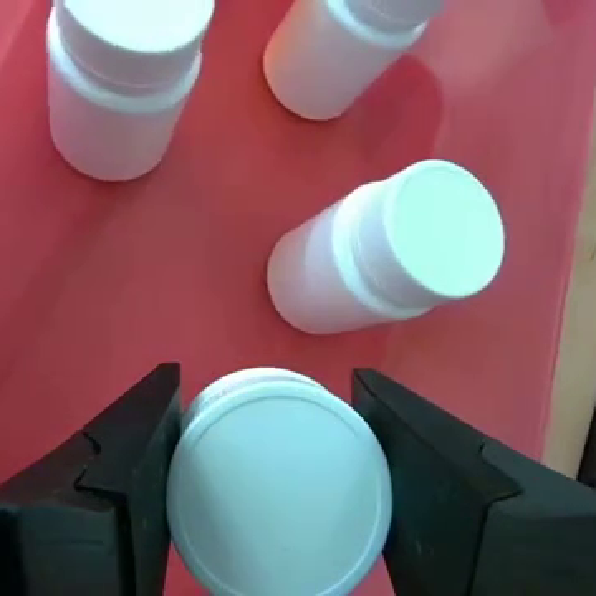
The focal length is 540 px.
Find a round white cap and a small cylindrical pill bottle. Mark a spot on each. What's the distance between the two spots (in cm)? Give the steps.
Round white cap: pixel (429, 237), depth ≈ 12.8 cm
Small cylindrical pill bottle: pixel (396, 254), depth ≈ 12.5 cm
Difference across the image ≈ 1.0 cm
Depth difference = 12.8 − 12.5 = 0.3 cm
Straight-line distance = √(difference across the image² + depth difference²) = √(1.0² + 0.3²) = 1.0 cm
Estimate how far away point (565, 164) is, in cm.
15.8
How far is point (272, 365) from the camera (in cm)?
18.8
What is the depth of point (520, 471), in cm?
6.5
